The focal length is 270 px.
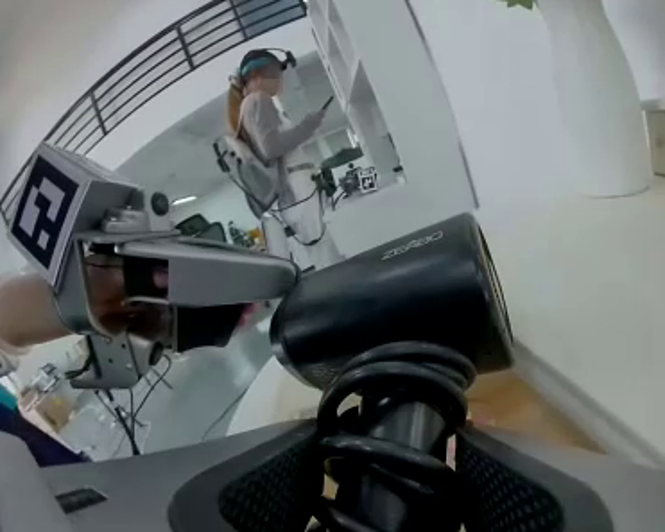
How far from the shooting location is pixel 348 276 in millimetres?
121

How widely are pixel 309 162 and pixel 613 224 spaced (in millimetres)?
1256

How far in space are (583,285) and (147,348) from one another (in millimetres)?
279

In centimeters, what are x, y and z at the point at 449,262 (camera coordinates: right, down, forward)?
(4.3, -0.2, 9.5)

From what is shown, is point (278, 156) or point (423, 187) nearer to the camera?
point (423, 187)

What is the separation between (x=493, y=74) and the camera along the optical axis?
0.555 m

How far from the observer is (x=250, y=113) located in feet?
3.705

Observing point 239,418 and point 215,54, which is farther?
point 215,54

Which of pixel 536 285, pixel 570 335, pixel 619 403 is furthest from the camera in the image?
pixel 536 285

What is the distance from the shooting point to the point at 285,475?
0.250ft

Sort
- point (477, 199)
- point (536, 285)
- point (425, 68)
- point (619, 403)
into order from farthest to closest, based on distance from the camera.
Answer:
point (477, 199) → point (425, 68) → point (536, 285) → point (619, 403)

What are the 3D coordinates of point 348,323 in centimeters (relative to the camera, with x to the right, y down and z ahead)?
(0.7, 2.5, 11.6)

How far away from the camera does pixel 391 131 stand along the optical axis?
915 mm

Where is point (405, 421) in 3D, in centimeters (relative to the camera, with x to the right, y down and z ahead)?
(2.4, 5.5, 8.4)

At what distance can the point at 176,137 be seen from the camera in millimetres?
3320

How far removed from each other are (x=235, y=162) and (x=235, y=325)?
3.833 feet

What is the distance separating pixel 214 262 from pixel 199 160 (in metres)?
4.298

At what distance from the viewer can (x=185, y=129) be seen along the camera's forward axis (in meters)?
3.256

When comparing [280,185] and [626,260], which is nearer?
[626,260]

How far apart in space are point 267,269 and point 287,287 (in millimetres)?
17

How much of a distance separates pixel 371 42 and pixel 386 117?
0.927ft

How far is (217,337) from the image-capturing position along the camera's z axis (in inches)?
8.07

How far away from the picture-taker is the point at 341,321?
118 millimetres
